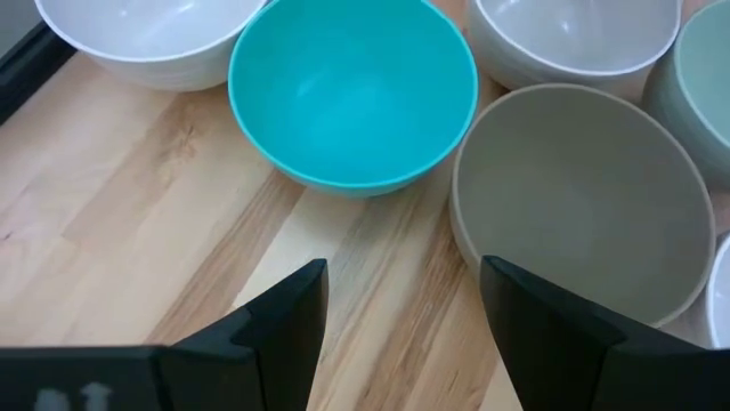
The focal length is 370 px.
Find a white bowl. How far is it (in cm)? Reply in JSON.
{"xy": [161, 41], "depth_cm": 29.2}
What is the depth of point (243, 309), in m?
0.072
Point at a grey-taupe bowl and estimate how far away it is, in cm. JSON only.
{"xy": [582, 199], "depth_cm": 25.9}
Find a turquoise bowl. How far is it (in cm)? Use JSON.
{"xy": [354, 80], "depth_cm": 28.7}
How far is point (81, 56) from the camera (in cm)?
30.0
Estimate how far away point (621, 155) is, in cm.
23.3
